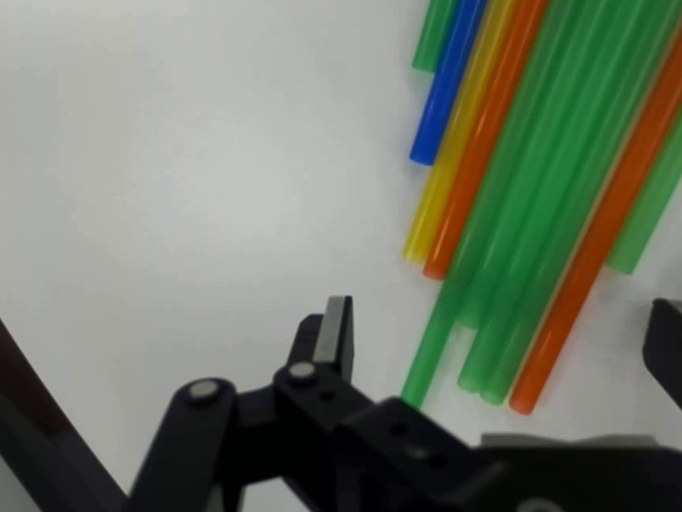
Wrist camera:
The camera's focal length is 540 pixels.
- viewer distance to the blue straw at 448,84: 15.4 centimetres
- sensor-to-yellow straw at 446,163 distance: 16.1 centimetres
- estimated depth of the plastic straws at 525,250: 15.6 centimetres
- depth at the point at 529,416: 17.2 centimetres
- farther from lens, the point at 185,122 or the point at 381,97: the point at 185,122
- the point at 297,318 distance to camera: 20.0 centimetres
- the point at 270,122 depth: 18.5 centimetres
